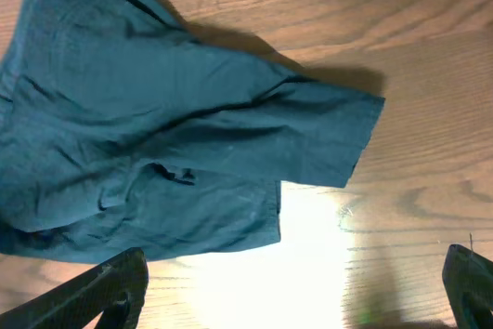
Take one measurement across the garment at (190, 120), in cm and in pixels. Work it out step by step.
Physical size ~ 27.3 cm
Opposite edges: (190, 35), (190, 253)
Size in pixels = 253 - 35 = 218 px
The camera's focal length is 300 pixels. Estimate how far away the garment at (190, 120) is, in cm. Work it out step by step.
Distance = focal length * physical size / size in pixels = 300 * 27.3 / 218 = 37.6 cm
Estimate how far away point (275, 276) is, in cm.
41.4
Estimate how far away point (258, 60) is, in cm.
34.1
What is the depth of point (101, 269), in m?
0.076
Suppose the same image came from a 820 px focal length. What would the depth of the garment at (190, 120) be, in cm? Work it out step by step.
Distance = focal length * physical size / size in pixels = 820 * 27.3 / 218 = 102.7 cm
